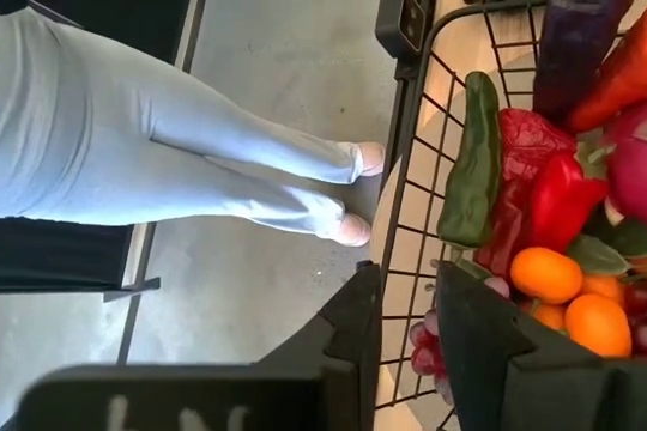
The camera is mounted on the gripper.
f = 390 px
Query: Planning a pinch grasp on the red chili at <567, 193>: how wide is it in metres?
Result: 0.04 m
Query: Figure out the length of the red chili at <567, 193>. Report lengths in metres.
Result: 0.06 m
